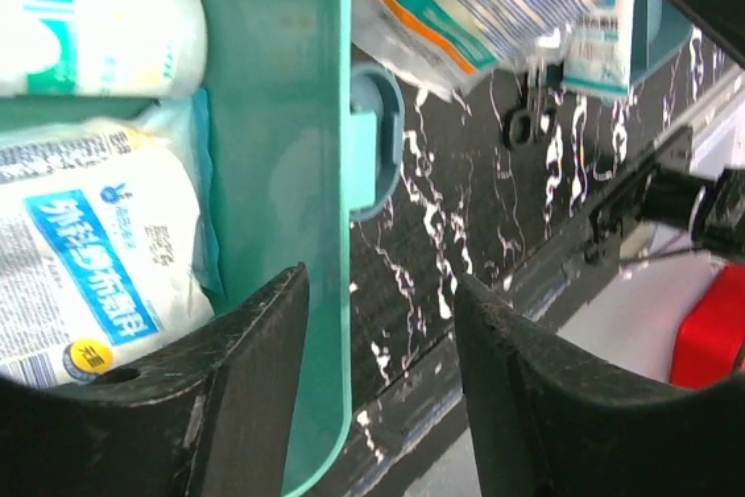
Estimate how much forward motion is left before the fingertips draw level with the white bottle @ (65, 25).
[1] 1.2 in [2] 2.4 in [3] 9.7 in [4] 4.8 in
2
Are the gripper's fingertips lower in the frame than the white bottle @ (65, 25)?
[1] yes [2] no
1
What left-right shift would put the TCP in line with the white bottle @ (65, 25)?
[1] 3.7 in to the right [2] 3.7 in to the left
2
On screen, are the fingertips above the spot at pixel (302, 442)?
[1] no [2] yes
2
